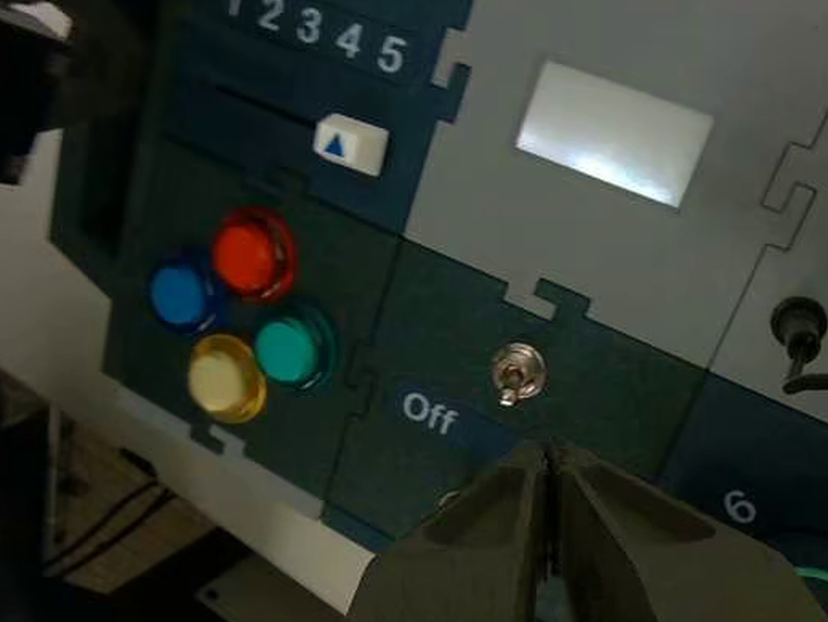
(1) width of the switch at <518, 372> in centimeters?
Solution: about 1.8 centimetres
